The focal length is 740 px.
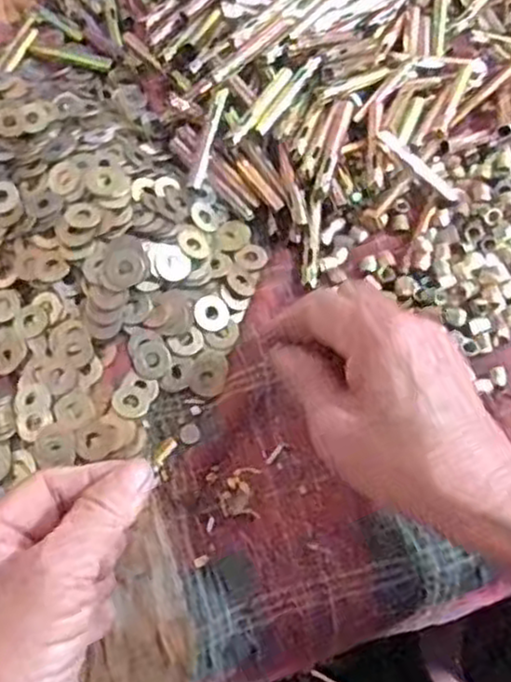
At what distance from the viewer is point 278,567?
13.98 inches

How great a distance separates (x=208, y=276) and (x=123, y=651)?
0.637 feet

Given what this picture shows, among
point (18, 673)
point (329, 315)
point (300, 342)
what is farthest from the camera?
point (300, 342)

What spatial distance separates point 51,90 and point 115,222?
0.144 meters

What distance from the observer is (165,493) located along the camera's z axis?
0.364m

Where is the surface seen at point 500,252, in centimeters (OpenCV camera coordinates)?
(14.1, -5.2, 43.7)

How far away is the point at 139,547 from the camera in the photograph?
349 millimetres

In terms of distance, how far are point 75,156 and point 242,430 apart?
180 mm

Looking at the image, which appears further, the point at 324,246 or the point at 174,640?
the point at 324,246

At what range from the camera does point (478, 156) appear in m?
0.483

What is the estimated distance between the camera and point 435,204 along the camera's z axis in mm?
463

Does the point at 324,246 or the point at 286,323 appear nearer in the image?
the point at 286,323

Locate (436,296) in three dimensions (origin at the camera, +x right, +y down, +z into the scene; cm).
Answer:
(10.0, -2.5, 41.7)

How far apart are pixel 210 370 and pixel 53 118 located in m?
0.187

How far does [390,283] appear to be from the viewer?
427 millimetres

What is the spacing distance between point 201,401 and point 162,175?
0.138 metres

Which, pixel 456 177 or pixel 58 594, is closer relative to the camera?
pixel 58 594

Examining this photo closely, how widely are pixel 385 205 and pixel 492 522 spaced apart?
0.229m

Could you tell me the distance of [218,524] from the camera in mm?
361

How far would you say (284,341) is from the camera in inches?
14.19

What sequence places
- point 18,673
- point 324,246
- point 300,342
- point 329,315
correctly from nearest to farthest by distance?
point 18,673, point 329,315, point 300,342, point 324,246

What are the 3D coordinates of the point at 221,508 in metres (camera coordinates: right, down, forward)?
(-0.017, 0.081, 0.361)

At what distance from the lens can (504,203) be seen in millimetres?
444
